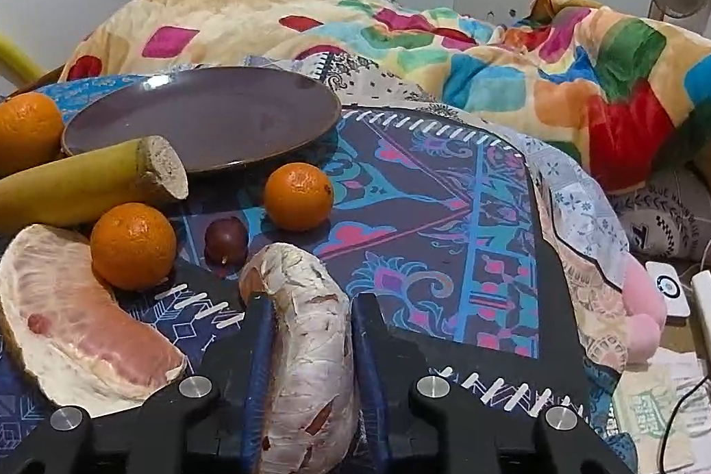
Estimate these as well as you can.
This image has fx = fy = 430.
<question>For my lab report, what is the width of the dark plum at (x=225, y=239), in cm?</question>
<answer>1.9 cm.</answer>
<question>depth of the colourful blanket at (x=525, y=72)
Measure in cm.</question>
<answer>55.5 cm.</answer>
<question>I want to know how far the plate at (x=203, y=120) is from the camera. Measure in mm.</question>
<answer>301 mm.</answer>
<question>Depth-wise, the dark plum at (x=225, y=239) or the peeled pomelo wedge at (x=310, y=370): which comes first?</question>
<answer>The peeled pomelo wedge.</answer>
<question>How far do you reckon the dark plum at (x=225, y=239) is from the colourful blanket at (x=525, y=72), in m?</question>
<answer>0.563 m.</answer>
